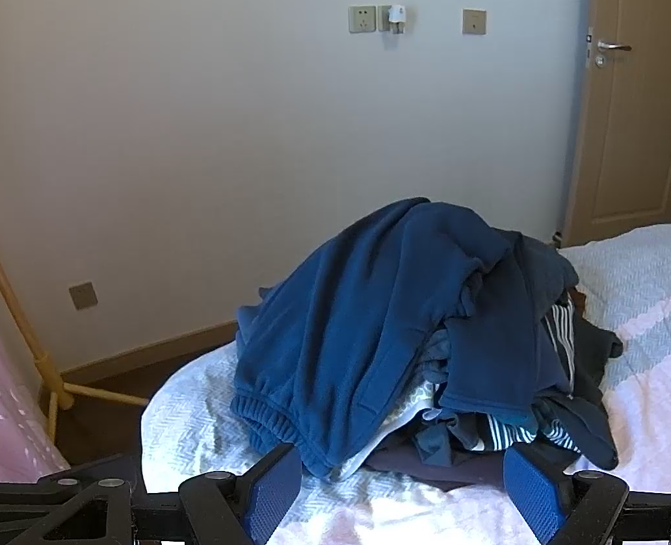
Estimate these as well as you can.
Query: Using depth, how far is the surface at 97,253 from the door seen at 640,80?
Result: 84.1 inches
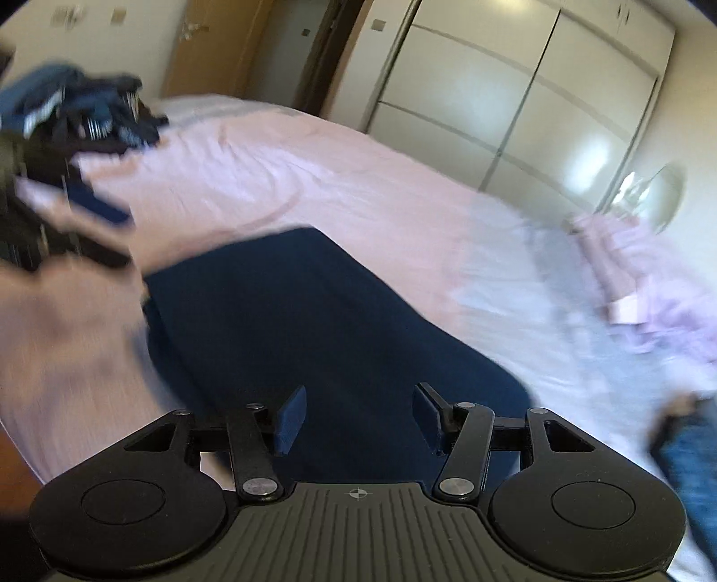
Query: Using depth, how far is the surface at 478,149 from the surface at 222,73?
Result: 73.1 inches
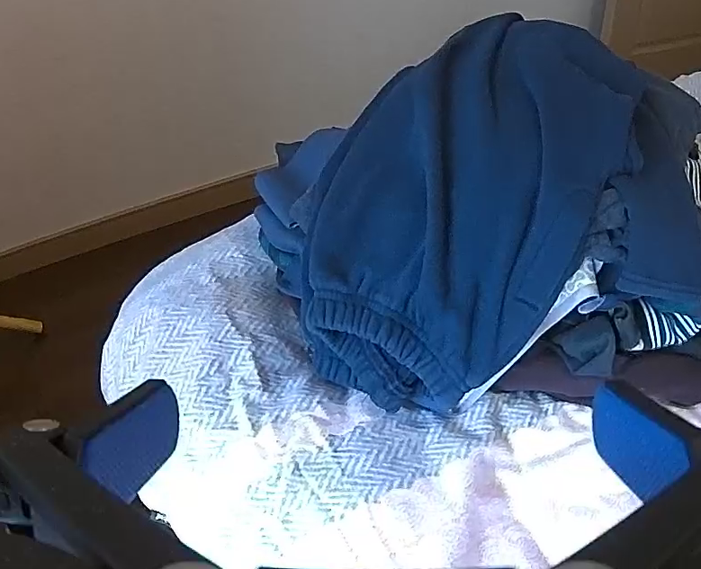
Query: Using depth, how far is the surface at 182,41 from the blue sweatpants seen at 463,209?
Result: 47.7 inches
